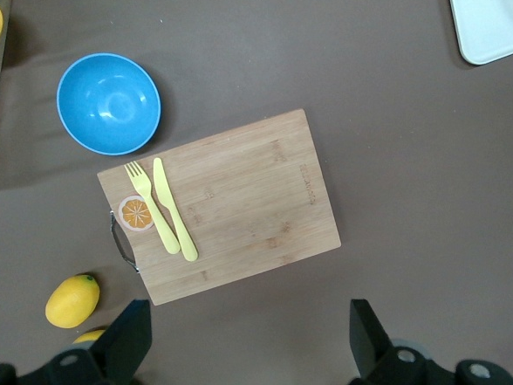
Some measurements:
Q: How far in front of the end effector tip, along its axis, is the yellow knife seen at <160, 179>? Reply in plain English.
A: 0.354 m from the fingertips.
Q: What vertical offset, in the gripper frame, lies between the yellow knife seen at <160, 179> and the gripper's approach axis? Reply in plain English.
A: Nudge it 0.031 m up.
Q: Along the line the hand is pointing, how far ahead of the fingertips does the orange seen at <134, 214> lie? Reply in plain English.
A: Roughly 0.355 m ahead of the tips.
Q: Which side of the fingers is the orange seen at <134, 214> on, and how far over? Reply in plain English.
A: 0.203 m to the left, more or less.
